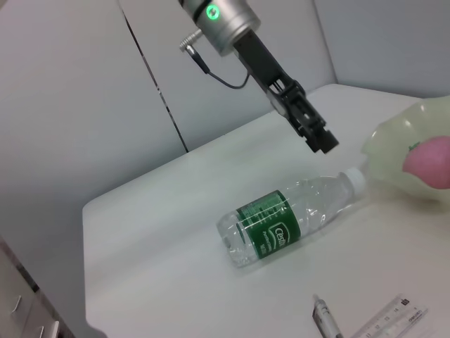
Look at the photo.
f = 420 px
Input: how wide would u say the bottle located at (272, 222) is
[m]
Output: 0.057
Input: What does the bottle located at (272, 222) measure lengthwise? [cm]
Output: 17.7
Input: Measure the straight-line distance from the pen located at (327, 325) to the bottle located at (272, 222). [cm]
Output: 13.0
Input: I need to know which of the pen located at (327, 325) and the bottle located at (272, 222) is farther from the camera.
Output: bottle
